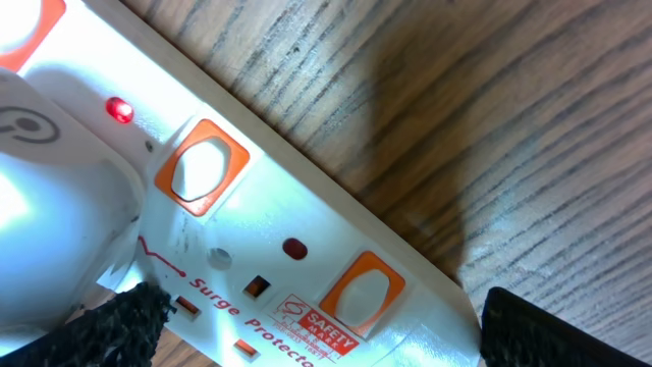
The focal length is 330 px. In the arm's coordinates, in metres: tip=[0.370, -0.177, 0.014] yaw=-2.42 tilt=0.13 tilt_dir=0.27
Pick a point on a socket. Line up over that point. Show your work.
Socket: at (305, 254)
Going straight down, the gripper lands at: (322, 303)
Error right in the picture ≈ -0.004 m
Error up in the picture ≈ 0.017 m
Picture right, in the arm's axes = (cos(yaw), sin(yaw)) = (cos(-2.42), sin(-2.42)) = (-0.751, -0.661)
Picture up, in the arm's axes = (-sin(yaw), cos(yaw)) = (0.661, -0.751)
Move = error right × picture right + error up × picture up = -0.004 × (-0.751, -0.661) + 0.017 × (0.661, -0.751) = (0.014, -0.010) m
Goal = tip + move = (0.370, -0.177) + (0.014, -0.010) = (0.384, -0.187) m
Distance to move = √(0.014² + (-0.010)²) = 0.017 m
Lined up before the move (within 0.02 m)? 0.017 < 0.02, so yes
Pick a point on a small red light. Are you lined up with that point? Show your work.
Small red light: at (120, 108)
Going straight down, the gripper lands at: (322, 303)
Error right in the picture ≈ -0.048 m
Error up in the picture ≈ 0.054 m
Picture right, in the arm's axes = (cos(yaw), sin(yaw)) = (cos(-2.42), sin(-2.42)) = (-0.751, -0.661)
Picture up, in the arm's axes = (-sin(yaw), cos(yaw)) = (0.661, -0.751)
Move = error right × picture right + error up × picture up = -0.048 × (-0.751, -0.661) + 0.054 × (0.661, -0.751) = (0.072, -0.009) m
Goal = tip + move = (0.370, -0.177) + (0.072, -0.009) = (0.442, -0.186) m
Distance to move = √(0.072² + (-0.009)²) = 0.073 m
Lined up (within 0.02 m)? 0.073 ≥ 0.02, so no
